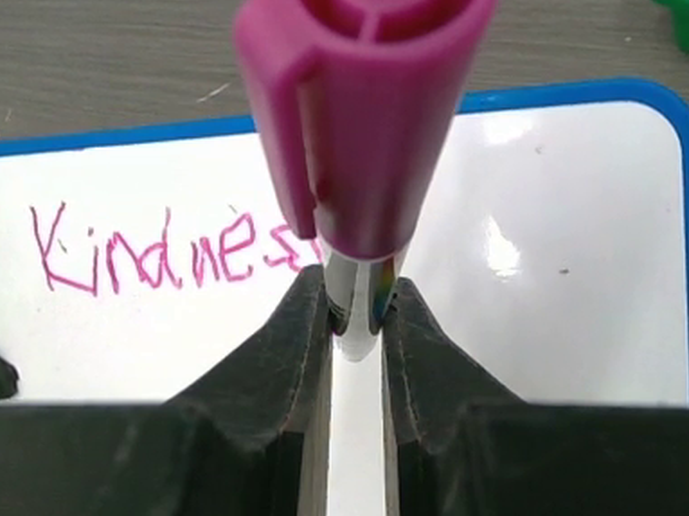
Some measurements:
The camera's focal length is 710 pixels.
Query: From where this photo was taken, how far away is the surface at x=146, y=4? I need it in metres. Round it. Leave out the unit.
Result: 0.52
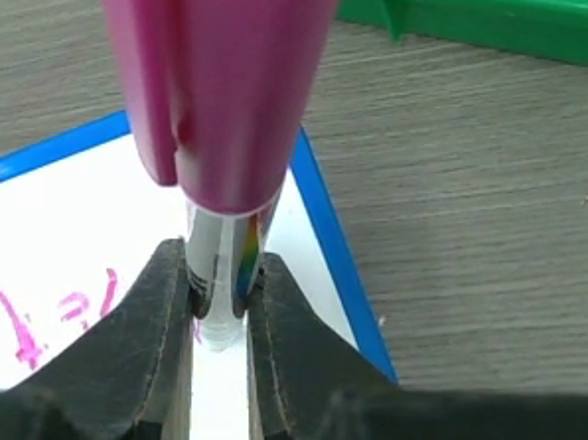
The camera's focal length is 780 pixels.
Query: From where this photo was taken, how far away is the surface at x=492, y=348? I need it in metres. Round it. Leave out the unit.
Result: 0.28
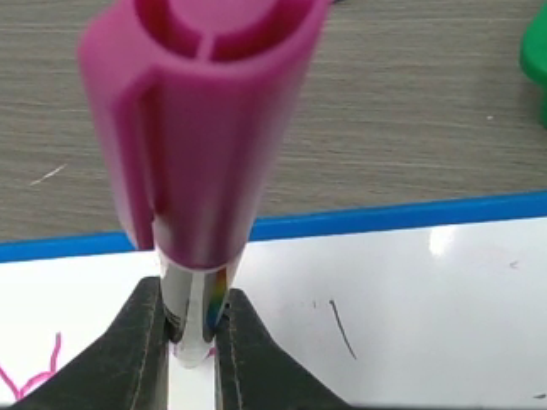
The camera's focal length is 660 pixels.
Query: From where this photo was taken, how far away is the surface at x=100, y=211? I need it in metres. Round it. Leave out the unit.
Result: 0.38
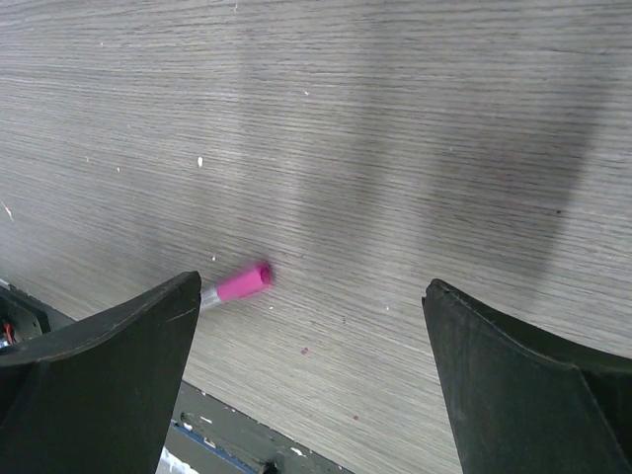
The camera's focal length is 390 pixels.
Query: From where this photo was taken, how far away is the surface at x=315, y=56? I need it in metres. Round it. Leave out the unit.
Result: 0.17
